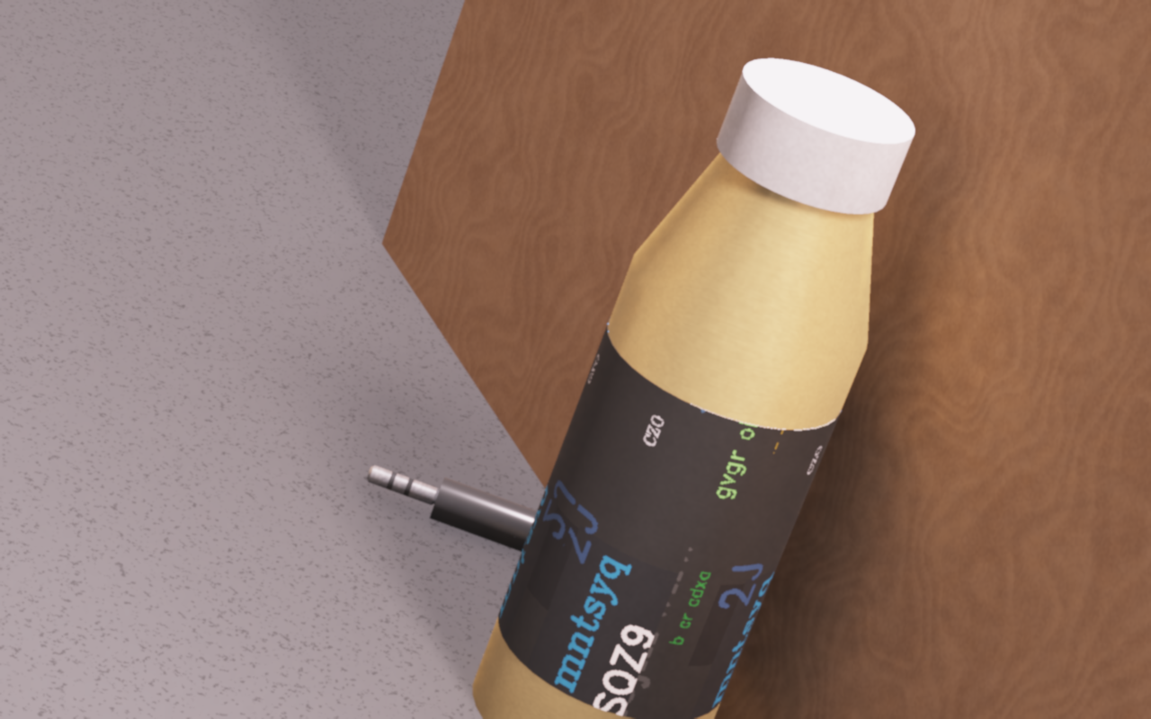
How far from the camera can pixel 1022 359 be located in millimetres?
550

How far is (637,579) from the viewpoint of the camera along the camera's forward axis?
0.576m

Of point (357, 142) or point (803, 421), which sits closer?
point (803, 421)

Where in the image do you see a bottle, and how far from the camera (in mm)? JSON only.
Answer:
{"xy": [702, 414], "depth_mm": 563}

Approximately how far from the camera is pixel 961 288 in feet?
1.860

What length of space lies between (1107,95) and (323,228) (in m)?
0.270

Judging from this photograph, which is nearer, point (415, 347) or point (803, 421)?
point (803, 421)

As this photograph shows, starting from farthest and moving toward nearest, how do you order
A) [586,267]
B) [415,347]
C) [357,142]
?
1. [357,142]
2. [415,347]
3. [586,267]

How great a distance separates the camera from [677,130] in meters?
0.657

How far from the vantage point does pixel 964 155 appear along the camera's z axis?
570mm

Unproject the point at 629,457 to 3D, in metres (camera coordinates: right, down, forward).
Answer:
(0.009, 0.016, 0.571)

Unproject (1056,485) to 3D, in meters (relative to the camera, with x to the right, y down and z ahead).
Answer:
(0.076, 0.020, 0.538)

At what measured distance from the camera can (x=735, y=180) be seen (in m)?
0.560

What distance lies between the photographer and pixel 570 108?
0.697m

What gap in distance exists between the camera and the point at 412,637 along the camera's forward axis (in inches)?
24.34

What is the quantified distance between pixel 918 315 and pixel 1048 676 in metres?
0.073

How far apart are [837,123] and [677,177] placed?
104 millimetres

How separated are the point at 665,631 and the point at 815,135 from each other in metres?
0.091
